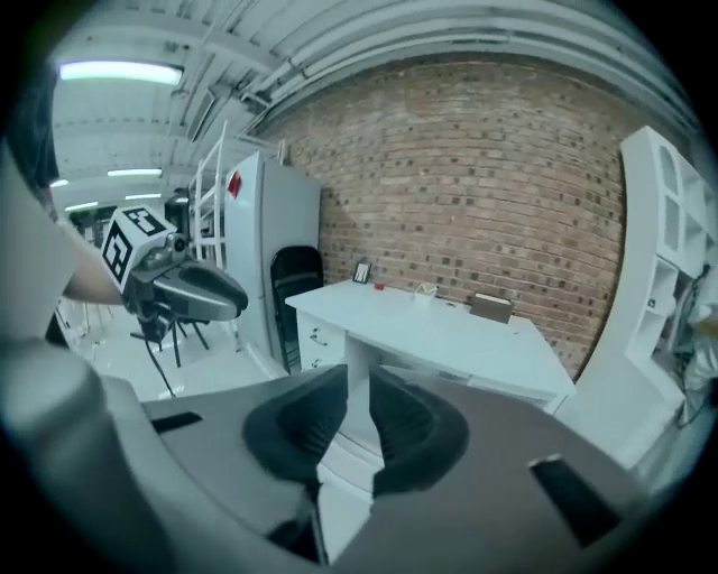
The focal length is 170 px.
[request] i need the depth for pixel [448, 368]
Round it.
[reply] Approximately 17 inches.
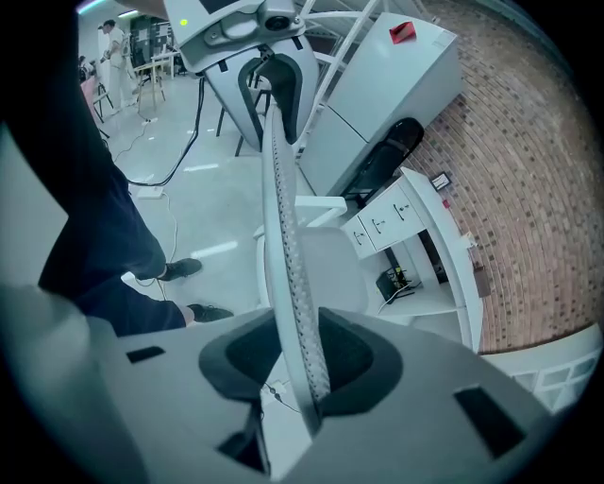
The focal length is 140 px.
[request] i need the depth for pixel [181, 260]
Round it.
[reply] Approximately 26 inches.
